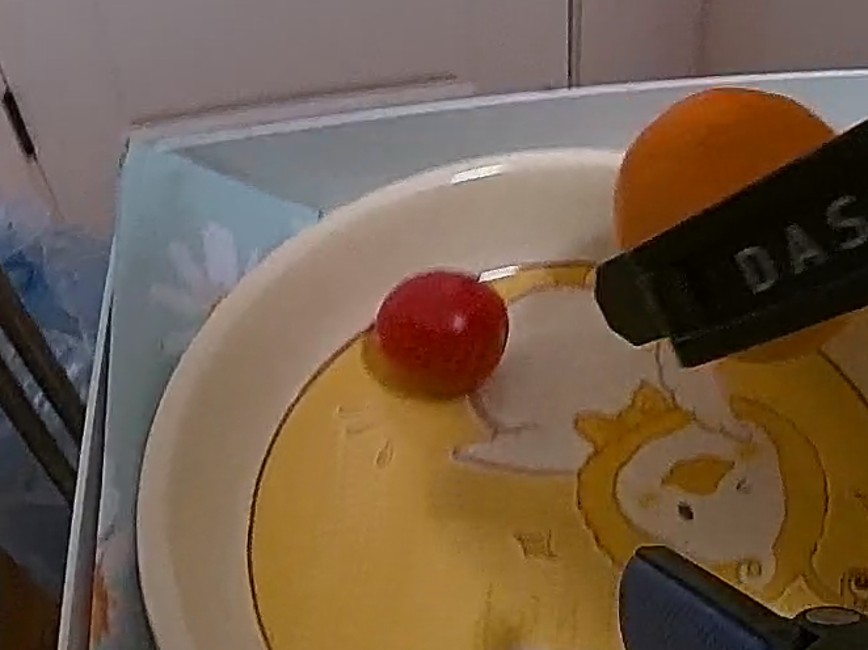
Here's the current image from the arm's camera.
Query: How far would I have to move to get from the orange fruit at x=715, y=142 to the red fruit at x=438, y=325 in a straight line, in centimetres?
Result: Around 8.2 cm.
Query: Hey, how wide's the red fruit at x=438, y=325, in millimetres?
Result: Around 33 mm.
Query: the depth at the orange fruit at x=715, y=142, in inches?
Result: Around 7.4 in.
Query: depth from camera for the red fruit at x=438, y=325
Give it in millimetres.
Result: Around 239 mm.
